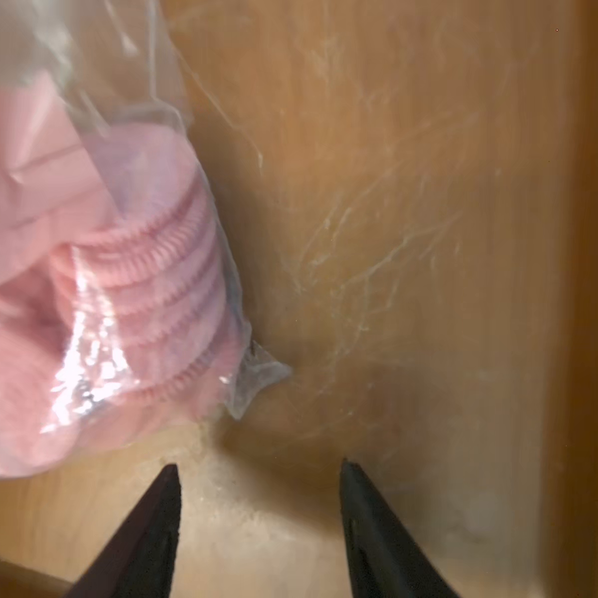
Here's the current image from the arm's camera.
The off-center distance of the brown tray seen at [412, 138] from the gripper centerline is 4.2 centimetres right.
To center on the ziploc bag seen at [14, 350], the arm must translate left.
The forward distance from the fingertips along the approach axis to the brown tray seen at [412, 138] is 4.1 centimetres.
